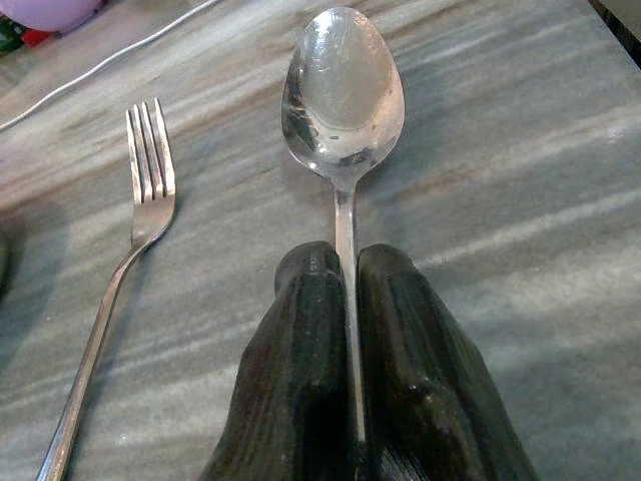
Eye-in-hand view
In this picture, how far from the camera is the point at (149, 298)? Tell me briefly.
About 13.8 cm.

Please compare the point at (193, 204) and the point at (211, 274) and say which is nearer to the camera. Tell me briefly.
Looks like the point at (211, 274).

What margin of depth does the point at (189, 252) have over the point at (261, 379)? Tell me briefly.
Something like 8.2 cm.

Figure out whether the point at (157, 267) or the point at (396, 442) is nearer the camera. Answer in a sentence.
The point at (396, 442) is closer.

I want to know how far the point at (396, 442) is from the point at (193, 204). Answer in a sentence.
The distance is about 12.1 cm.

